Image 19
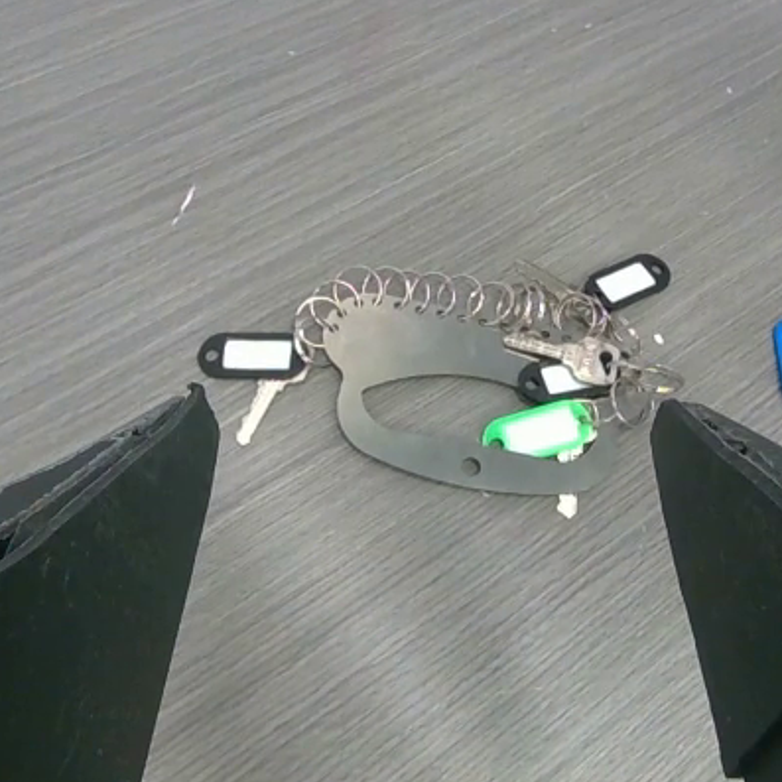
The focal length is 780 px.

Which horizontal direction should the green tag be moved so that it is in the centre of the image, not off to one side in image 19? Left.
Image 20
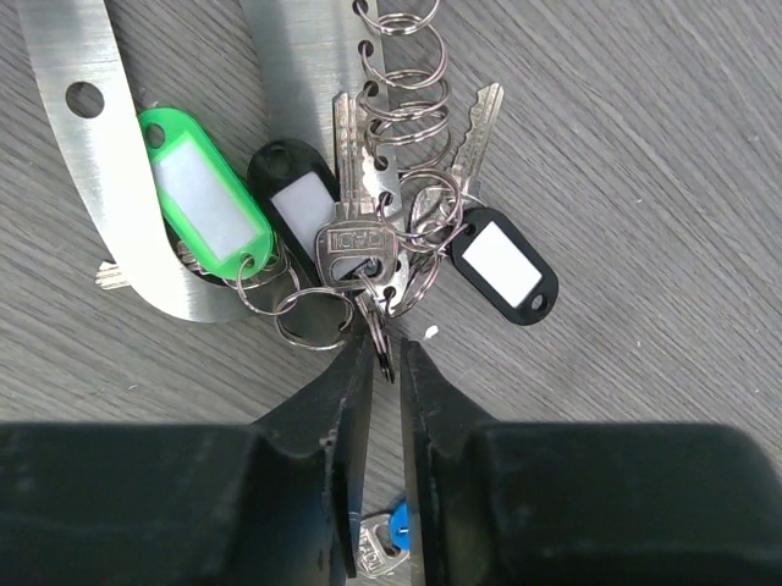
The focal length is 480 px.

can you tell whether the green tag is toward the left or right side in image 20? Left.
